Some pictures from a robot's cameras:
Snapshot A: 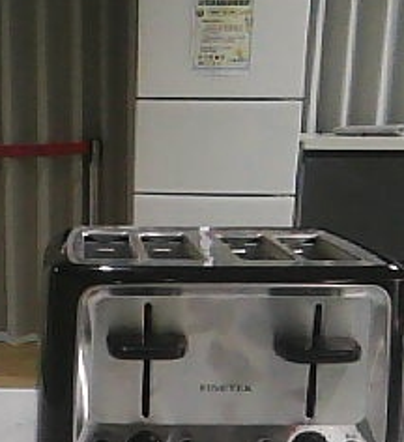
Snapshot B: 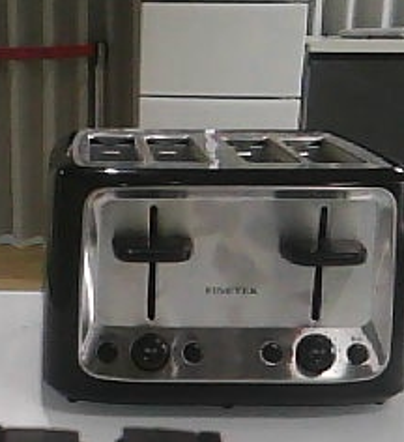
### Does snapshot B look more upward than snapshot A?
no

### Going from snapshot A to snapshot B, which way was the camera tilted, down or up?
down

